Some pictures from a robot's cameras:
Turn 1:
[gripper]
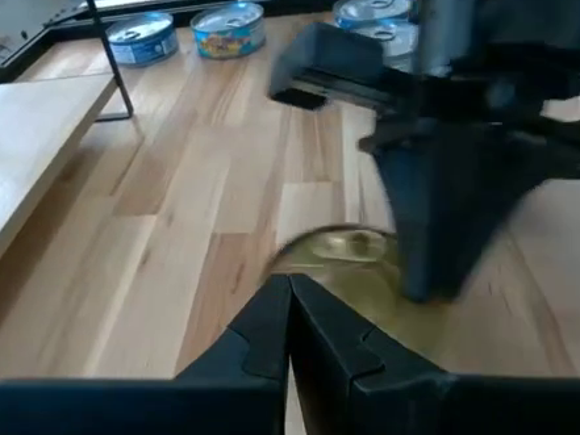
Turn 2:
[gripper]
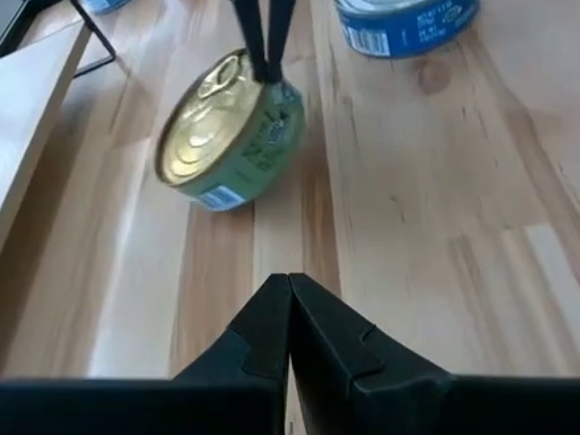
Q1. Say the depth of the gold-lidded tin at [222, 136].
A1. Its depth is about 203 millimeters.

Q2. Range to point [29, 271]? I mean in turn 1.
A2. Its depth is about 271 millimeters.

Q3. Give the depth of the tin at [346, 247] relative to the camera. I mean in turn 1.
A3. Somewhere near 263 millimeters.

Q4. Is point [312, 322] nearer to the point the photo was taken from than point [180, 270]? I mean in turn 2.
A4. yep

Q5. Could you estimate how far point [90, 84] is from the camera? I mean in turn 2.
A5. I'd say 405 millimeters.

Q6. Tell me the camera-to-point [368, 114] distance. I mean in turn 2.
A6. 250 millimeters.

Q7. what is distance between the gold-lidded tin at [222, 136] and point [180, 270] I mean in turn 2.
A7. The distance is about 80 millimeters.

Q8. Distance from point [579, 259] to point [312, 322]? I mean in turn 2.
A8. It comes to 139 millimeters.

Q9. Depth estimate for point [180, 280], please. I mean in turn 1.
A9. 256 millimeters.

